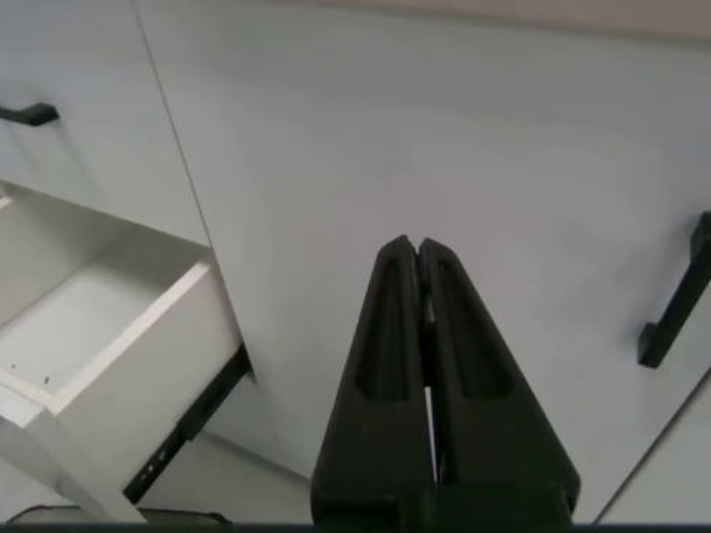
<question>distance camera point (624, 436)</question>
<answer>It's 13.7 inches away.</answer>
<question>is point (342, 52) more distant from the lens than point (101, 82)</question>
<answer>no</answer>
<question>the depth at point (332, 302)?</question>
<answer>Somewhere near 15.7 inches.</answer>
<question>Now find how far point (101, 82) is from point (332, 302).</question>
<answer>About 9.2 inches apart.</answer>
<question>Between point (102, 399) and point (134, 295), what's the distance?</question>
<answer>10.0 inches or so.</answer>
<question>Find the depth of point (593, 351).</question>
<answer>Point (593, 351) sits about 12.0 inches away.</answer>
